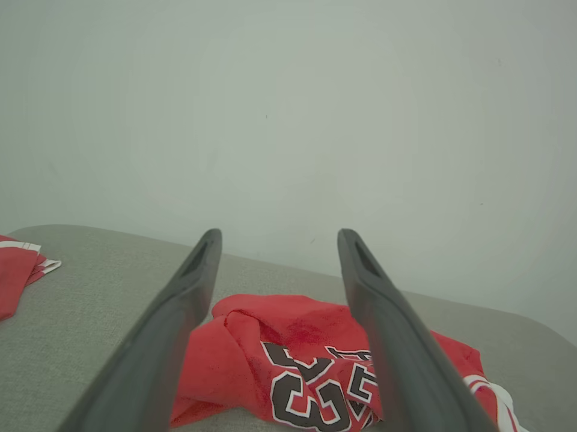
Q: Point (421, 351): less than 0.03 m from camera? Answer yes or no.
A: No
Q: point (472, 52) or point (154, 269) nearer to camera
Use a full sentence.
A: Between point (472, 52) and point (154, 269), the lens is nearest to point (154, 269).
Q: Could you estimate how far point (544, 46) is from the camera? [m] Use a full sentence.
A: The distance between the camera and point (544, 46) comes out to 0.607 m.
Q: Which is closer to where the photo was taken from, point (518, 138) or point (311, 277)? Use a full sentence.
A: In the comparison between point (518, 138) and point (311, 277), the closer to the camera is point (311, 277).
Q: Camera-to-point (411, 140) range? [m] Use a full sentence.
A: The estimated depth of point (411, 140) from the camera is 0.642 m.
